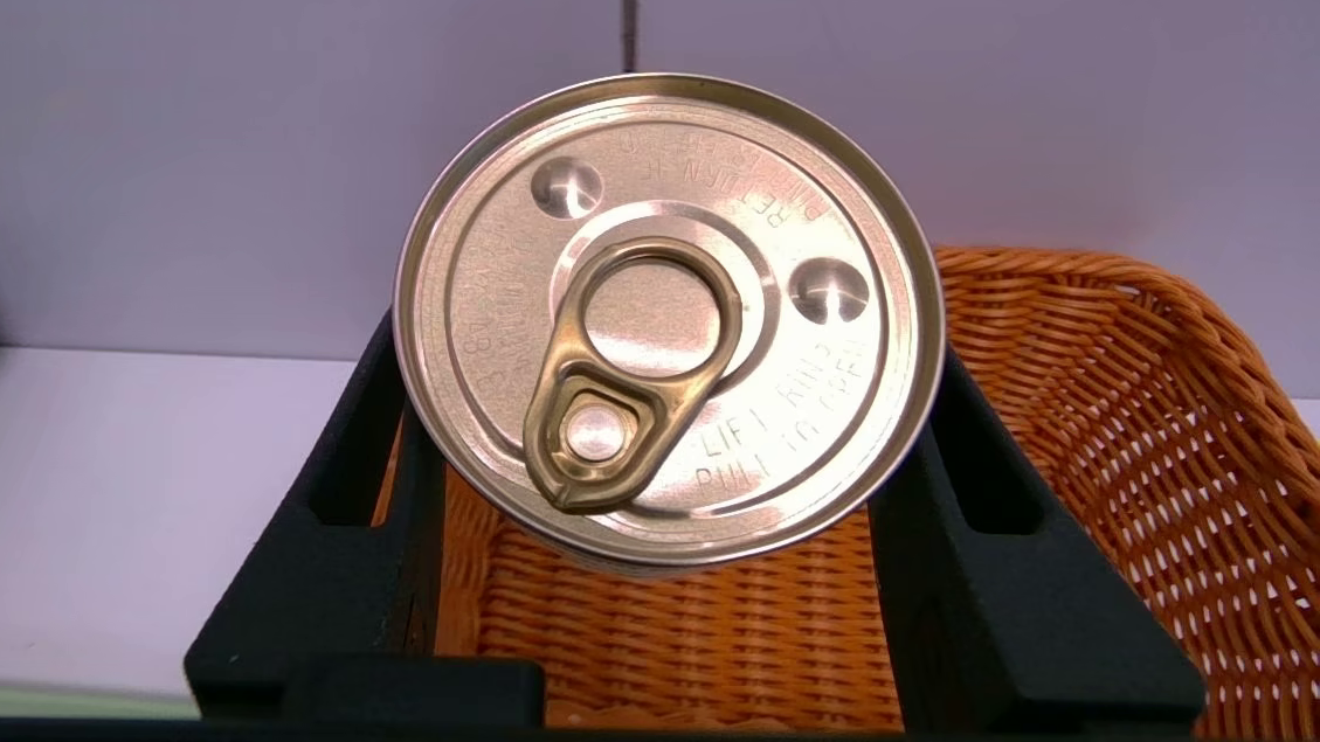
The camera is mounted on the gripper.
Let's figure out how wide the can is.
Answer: around 6.8 centimetres
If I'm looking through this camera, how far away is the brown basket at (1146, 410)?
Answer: around 27.2 centimetres
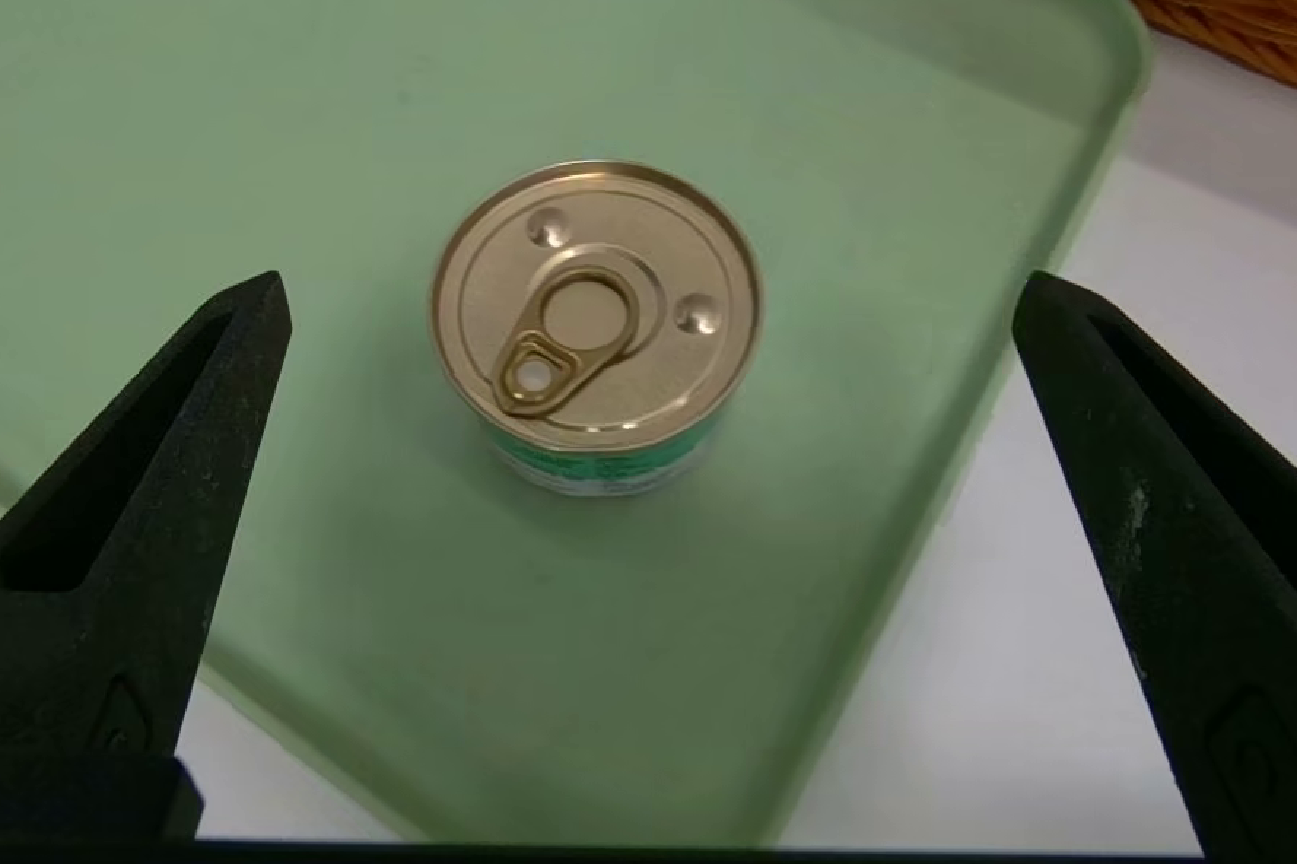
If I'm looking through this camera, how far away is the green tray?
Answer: around 27.0 centimetres
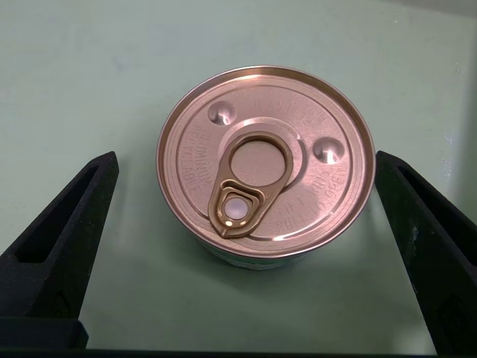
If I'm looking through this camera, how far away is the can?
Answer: around 10.4 centimetres
